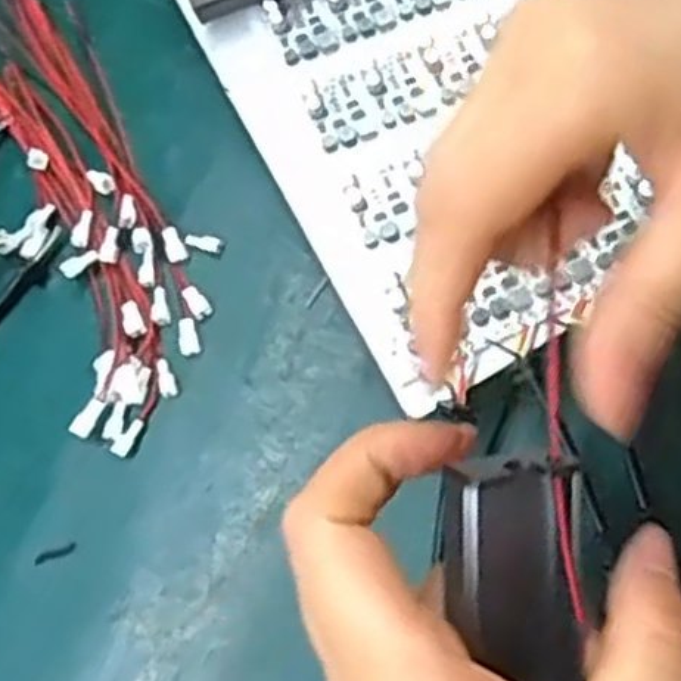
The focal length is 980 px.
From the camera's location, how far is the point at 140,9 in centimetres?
43.2

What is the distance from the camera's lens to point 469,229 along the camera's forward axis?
0.194 metres

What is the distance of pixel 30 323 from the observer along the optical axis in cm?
40.2

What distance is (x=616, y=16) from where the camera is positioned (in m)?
0.187

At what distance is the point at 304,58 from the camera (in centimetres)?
37.0

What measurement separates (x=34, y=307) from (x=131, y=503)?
0.085m

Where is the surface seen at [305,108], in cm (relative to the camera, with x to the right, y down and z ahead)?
(-1.3, -8.7, 36.4)

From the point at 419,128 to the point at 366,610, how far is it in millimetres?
201

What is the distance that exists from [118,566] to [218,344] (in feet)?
0.268

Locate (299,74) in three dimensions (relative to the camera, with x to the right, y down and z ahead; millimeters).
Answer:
(-15, -102, 369)

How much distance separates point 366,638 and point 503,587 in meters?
0.065

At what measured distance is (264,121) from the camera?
368 mm

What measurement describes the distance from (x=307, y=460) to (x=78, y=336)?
100 millimetres

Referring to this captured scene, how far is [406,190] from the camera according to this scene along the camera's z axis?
13.78 inches

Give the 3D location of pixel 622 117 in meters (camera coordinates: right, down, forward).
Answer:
(0.056, -0.044, 0.185)

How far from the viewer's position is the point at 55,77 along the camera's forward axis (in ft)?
1.389

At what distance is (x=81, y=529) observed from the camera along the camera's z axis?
1.250 ft
